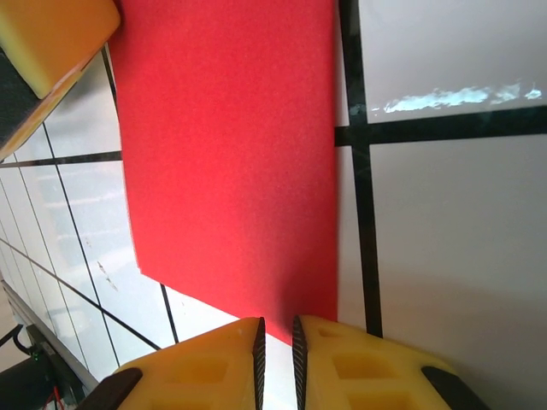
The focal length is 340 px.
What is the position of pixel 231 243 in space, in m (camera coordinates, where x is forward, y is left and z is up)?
(0.102, 0.013, -0.011)

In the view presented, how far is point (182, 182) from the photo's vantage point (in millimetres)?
110

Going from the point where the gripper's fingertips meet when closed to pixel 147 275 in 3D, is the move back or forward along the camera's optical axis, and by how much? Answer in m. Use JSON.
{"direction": "forward", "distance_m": 0.058}

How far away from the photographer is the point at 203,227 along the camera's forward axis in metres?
0.109

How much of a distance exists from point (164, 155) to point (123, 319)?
132 millimetres

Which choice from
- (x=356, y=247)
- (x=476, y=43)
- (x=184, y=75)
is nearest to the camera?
(x=476, y=43)

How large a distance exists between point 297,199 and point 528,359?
5.2 cm

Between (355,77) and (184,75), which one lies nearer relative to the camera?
(355,77)

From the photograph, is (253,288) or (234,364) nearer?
(234,364)

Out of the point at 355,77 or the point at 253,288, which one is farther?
the point at 253,288

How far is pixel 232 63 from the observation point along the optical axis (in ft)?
0.268

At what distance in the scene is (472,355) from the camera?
0.063 m

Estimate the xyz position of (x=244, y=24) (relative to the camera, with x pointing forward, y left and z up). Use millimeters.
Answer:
(76, 6, 42)

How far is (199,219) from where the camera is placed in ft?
0.358

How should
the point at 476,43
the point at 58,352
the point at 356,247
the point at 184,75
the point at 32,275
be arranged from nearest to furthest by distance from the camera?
the point at 476,43
the point at 356,247
the point at 184,75
the point at 32,275
the point at 58,352

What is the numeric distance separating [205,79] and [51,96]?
48mm

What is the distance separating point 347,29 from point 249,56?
26 millimetres

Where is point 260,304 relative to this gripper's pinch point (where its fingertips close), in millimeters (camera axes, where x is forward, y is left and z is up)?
(8, 6, 6)

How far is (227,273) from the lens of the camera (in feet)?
0.351

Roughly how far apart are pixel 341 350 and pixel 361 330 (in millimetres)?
10

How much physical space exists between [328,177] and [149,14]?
7.4 cm

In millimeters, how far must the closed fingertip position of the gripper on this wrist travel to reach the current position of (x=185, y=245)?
48

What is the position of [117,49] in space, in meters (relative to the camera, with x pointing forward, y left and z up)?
(0.115, 0.053, 0.055)

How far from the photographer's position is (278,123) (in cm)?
7.7

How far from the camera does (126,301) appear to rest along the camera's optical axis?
0.186 meters

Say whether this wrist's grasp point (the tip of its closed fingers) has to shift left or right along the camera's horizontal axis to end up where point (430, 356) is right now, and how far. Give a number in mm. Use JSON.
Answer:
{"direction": "right", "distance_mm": 29}

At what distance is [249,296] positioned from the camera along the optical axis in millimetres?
103
